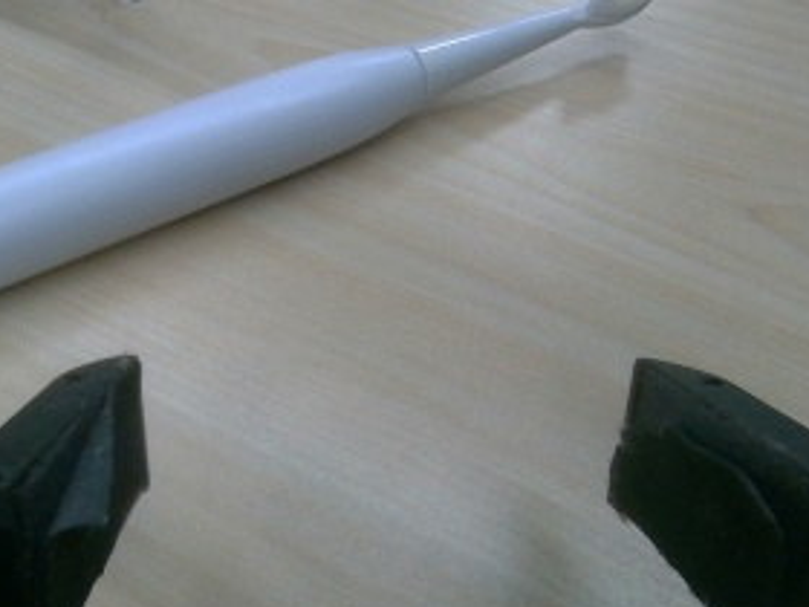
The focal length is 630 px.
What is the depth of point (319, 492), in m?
0.128
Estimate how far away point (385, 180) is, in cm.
16.9
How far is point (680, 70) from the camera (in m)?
0.190
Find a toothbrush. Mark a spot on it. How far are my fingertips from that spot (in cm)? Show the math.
Where the fingertips would meet: pixel (371, 394), depth ≈ 11.2 cm
Toothbrush: pixel (131, 174), depth ≈ 14.8 cm
Forward = object depth - fingertip depth = 14.8 - 11.2 = 3.6 cm
Right of the fingertips ≈ -5.4 cm
Down from the fingertips ≈ -4.9 cm
Total distance = √(forward² + right² + down²) = √(3.6² + (-5.4)² + (-4.9)²) = 8.1 cm
